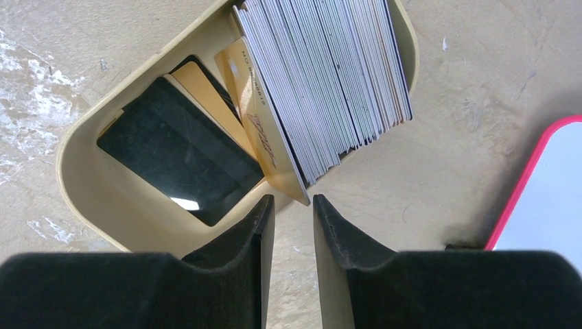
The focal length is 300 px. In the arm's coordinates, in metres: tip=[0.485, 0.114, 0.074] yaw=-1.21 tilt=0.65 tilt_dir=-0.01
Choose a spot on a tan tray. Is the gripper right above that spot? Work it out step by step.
Tan tray: pixel (75, 157)
Spot straight below the gripper: (287, 191)
Offset right in the picture ≈ -0.102 m
Offset up in the picture ≈ 0.021 m
Picture right, in the arm's axes = (cos(yaw), sin(yaw)) = (cos(-1.21), sin(-1.21)) = (0.353, -0.936)
Picture up, in the arm's axes = (-sin(yaw), cos(yaw)) = (0.936, 0.353)
Move = offset right × picture right + offset up × picture up = -0.102 × (0.353, -0.936) + 0.021 × (0.936, 0.353) = (-0.016, 0.103) m
Goal = tip + move = (0.485, 0.114) + (-0.016, 0.103) = (0.469, 0.217) m
Length of the move = √((-0.016)² + 0.103²) = 0.104 m
Lined up (within 0.02 m)? 0.104 ≥ 0.02, so no
